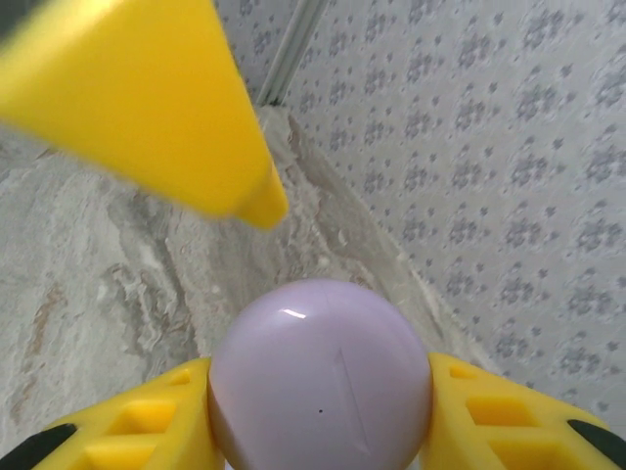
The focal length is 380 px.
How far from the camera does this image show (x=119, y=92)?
0.181 feet

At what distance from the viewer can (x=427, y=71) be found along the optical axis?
1.935 feet

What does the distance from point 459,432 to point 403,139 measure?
619mm

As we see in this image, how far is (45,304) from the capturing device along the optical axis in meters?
0.347

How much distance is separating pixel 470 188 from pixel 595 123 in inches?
6.68

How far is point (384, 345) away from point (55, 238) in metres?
0.421

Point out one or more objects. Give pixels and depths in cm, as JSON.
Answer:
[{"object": "round lavender charging case", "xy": [321, 377], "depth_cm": 7.6}]

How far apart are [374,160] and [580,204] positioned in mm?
326

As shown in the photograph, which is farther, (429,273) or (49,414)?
(429,273)

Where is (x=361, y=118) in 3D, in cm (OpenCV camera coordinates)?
(8.5, -21.0, 69.5)

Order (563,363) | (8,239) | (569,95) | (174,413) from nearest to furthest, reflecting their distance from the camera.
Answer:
(174,413)
(8,239)
(569,95)
(563,363)

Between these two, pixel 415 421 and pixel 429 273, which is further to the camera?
pixel 429 273

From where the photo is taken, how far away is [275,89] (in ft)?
2.680

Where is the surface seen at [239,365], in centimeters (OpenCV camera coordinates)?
(-1.6, 2.8, 8.0)

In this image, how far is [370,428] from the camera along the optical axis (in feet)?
0.247

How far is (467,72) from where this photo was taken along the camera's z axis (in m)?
0.549

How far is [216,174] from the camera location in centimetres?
7.3

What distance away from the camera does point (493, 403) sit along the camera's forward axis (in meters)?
0.071
